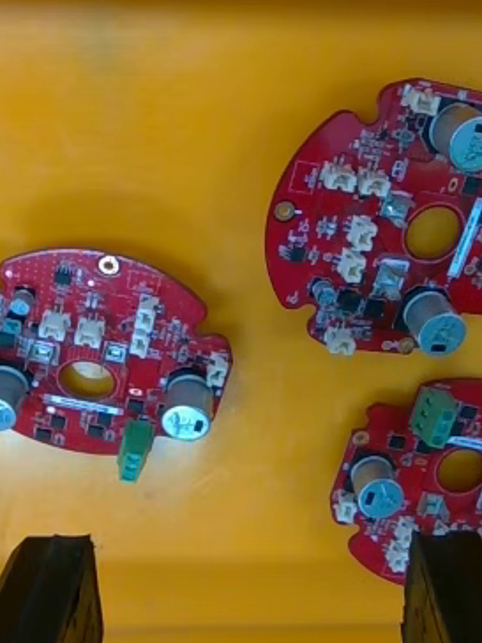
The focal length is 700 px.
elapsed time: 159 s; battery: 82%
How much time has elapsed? 159 s
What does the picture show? Three red, rounded circuit boards lie on a yellow-orange surface, with two dark gripper fingers at the bottom corners.
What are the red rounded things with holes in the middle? Circuit boards
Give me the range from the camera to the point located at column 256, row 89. That's 199 mm.
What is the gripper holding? The gripper isn't holding anything.
